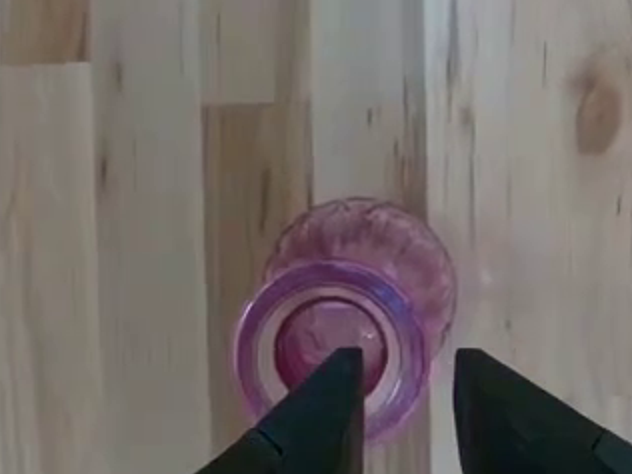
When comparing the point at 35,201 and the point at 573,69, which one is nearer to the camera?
the point at 573,69

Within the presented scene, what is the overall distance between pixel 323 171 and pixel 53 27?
0.123 metres

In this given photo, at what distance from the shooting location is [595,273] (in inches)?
9.60

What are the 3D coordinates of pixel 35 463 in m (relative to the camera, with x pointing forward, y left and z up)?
(0.270, 0.116, -0.094)

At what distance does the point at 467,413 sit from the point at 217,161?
18.6cm

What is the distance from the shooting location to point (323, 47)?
256 millimetres

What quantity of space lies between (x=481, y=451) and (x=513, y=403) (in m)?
0.010

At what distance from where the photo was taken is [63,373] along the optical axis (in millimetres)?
269

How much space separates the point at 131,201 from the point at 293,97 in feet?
0.252

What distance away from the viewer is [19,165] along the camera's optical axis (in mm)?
270

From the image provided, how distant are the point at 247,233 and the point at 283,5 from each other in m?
0.090

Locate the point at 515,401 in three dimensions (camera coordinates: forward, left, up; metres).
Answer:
(0.081, -0.026, -0.021)

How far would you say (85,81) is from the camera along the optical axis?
10.52 inches

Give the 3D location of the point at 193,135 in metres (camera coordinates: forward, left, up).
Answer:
(0.262, 0.048, 0.040)

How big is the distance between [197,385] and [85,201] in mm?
87

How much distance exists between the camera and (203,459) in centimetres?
26.2

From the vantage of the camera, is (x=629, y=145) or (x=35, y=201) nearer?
(x=629, y=145)

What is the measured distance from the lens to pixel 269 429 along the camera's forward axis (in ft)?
0.243

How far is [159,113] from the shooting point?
264 millimetres

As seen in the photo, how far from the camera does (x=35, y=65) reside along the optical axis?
0.884ft
